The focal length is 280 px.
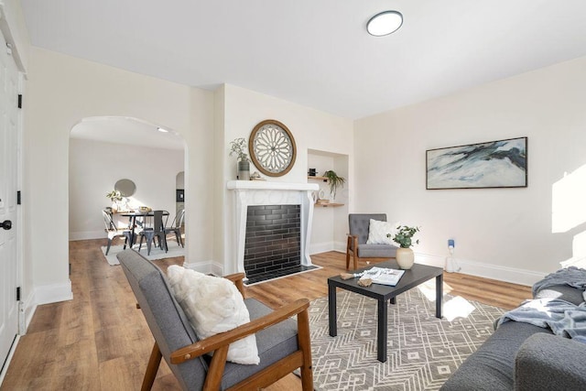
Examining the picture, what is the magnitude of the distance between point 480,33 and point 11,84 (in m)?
3.92

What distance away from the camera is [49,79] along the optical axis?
9.45ft

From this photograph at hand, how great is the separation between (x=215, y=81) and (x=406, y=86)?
8.48ft

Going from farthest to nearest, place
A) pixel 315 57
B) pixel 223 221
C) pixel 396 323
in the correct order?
pixel 223 221 → pixel 315 57 → pixel 396 323

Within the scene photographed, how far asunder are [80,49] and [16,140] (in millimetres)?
1277

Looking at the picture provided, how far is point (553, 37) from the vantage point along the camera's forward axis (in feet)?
8.72

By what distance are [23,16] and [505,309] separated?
16.5 feet

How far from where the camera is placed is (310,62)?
3146mm

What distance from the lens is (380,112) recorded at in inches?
194

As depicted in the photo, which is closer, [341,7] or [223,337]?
[223,337]

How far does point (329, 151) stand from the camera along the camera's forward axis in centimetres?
507

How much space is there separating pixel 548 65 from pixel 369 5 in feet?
8.52

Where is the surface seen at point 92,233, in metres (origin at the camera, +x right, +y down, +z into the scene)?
(-5.29, 1.01, 7.31)

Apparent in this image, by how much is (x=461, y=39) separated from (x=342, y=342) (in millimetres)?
2934

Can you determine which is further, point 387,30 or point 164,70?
point 164,70

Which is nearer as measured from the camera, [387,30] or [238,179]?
[387,30]

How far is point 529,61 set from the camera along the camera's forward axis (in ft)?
10.3

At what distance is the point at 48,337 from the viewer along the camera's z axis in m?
2.16

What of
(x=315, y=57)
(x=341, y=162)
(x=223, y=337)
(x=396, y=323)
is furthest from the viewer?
(x=341, y=162)

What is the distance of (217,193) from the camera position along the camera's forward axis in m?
3.95

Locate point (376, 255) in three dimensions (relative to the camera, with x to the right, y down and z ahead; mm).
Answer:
(1127, 813, 3732)

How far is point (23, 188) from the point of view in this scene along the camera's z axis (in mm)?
2379

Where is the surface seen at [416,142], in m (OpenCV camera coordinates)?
(1.98, -0.85, 4.46)
